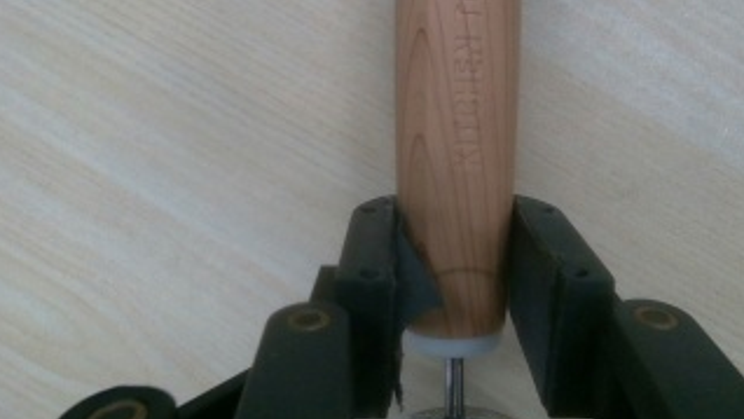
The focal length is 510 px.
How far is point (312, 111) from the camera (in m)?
0.131
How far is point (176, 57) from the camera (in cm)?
13.3
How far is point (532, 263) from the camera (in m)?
0.086
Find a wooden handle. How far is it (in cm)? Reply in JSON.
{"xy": [457, 99], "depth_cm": 8.6}
